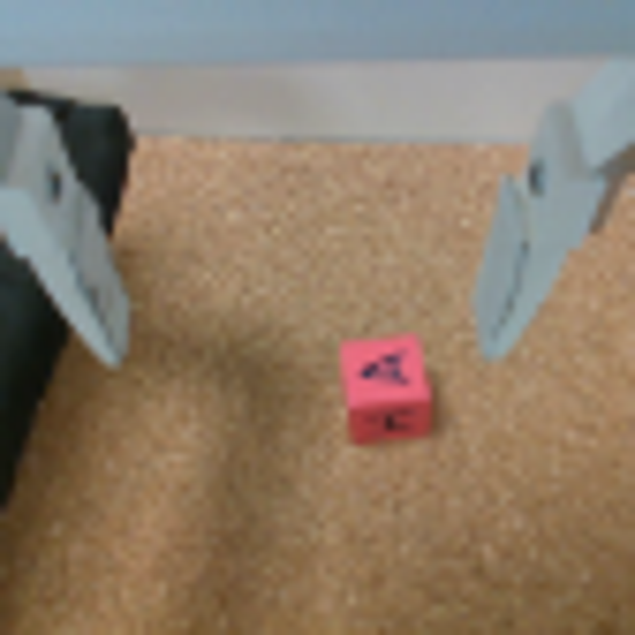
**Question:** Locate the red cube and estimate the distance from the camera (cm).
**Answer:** (381,389), 35 centimeters

